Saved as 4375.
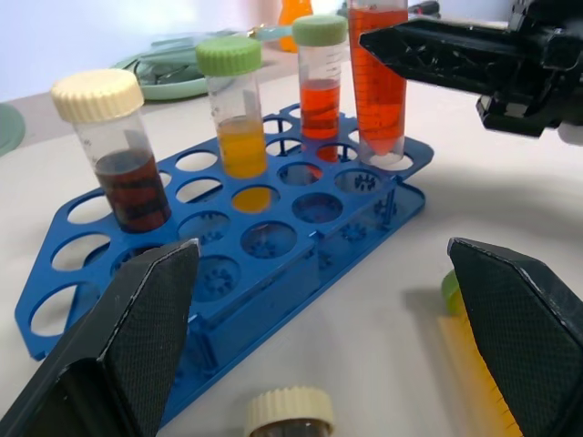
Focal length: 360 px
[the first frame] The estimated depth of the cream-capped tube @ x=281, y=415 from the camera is 13 cm.
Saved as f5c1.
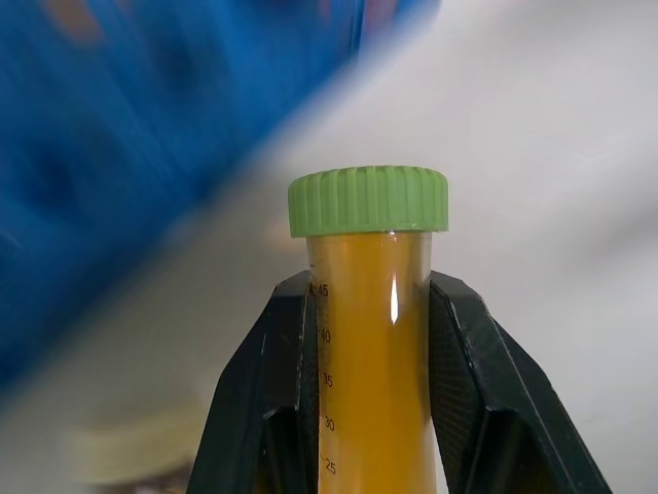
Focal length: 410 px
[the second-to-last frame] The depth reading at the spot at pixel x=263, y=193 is 22 cm.
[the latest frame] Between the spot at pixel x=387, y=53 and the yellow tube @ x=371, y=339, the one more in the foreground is the yellow tube @ x=371, y=339.
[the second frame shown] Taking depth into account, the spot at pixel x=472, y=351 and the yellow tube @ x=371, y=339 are 2 cm apart.
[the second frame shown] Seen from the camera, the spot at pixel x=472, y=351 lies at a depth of 7 cm.
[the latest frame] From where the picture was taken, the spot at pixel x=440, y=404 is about 8 cm away.
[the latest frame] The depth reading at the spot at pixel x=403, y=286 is 8 cm.
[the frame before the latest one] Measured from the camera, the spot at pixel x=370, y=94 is 20 cm away.
